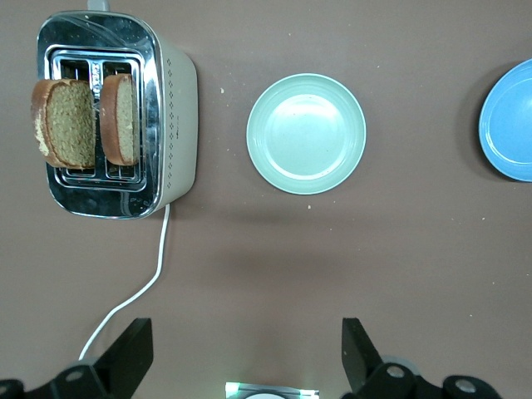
Prompt: With a forward move of 93mm, do the fingertips end up beyond where they'd be level with the bread slice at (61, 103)?
Response: no

Prompt: Should the gripper move right or left so that it ends up closer to the bread slice?
Response: left

Prompt: On which side of the gripper does the toaster appear in the picture, right or left?
Response: left

